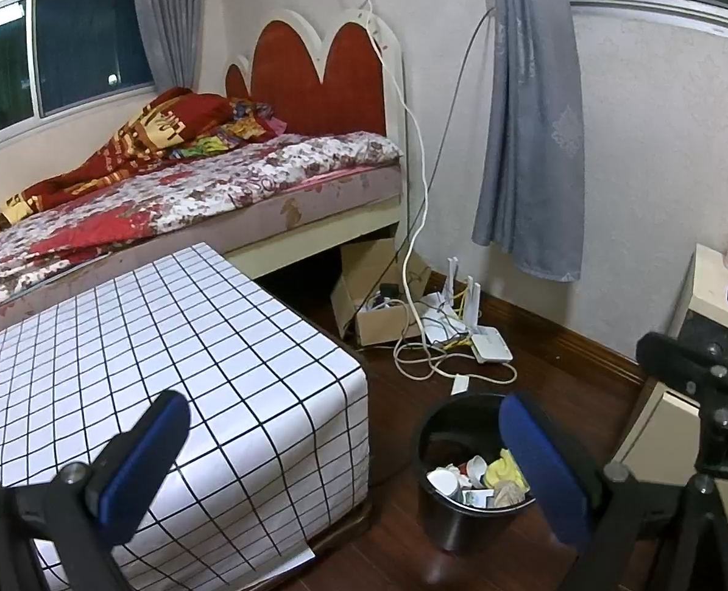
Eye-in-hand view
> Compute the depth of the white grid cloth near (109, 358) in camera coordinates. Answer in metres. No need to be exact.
0.42
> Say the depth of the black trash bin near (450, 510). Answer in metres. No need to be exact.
0.43
